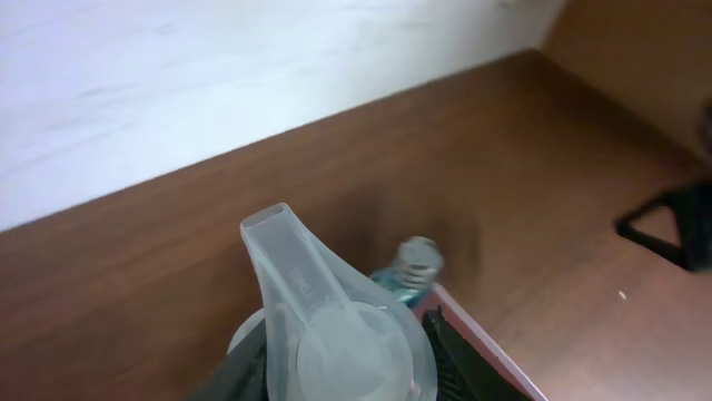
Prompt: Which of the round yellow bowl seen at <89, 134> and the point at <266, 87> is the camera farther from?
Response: Not in the image

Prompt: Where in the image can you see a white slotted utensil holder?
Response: No white slotted utensil holder in this image

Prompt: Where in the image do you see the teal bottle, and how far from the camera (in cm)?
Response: <406, 273>, 27 centimeters

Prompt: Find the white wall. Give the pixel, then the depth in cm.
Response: <167, 90>, 42 centimeters

